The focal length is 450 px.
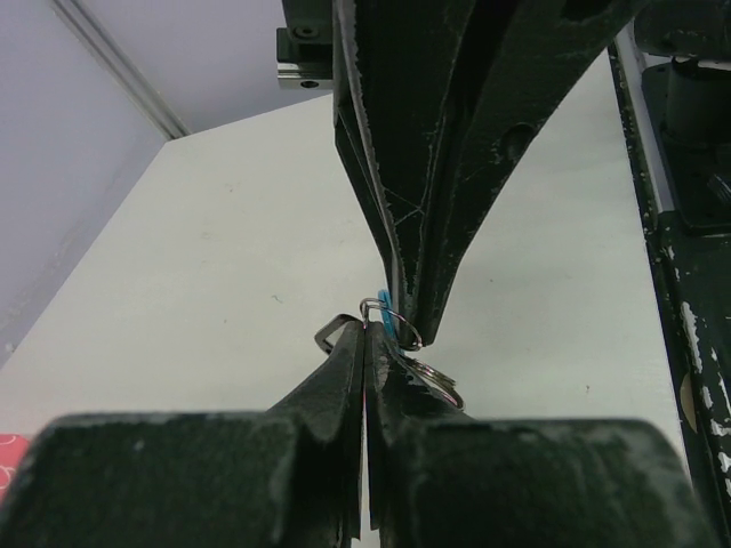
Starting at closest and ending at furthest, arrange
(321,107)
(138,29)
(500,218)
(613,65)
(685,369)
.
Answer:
(685,369) → (500,218) → (613,65) → (321,107) → (138,29)

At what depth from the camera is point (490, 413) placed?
0.280m

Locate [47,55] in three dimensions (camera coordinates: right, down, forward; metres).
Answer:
(-0.479, -0.321, 0.649)

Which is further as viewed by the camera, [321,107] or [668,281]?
[321,107]

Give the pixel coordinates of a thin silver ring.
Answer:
(395,319)

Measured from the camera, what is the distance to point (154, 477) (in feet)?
0.101

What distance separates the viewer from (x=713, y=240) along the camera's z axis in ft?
0.950

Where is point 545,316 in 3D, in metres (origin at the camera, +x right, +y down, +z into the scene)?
(0.119, 0.030, 0.306)

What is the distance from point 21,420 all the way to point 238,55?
0.577 metres

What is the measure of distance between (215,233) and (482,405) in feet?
1.272

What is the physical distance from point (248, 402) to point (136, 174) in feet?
1.858

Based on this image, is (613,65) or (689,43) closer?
(689,43)

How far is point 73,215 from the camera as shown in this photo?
667 mm

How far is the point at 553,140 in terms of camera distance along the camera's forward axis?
16.07 inches

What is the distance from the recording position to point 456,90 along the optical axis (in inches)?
3.55

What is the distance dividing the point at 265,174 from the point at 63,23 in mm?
430

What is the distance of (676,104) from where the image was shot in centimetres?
32.0

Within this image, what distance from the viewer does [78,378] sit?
0.469 meters
